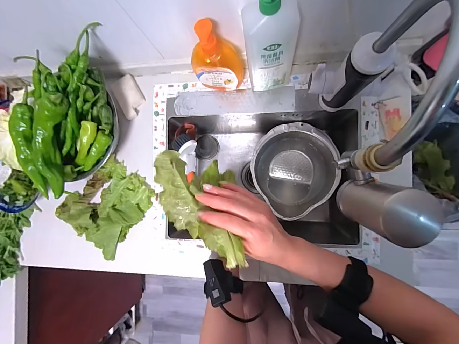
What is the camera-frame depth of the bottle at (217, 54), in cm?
46.9
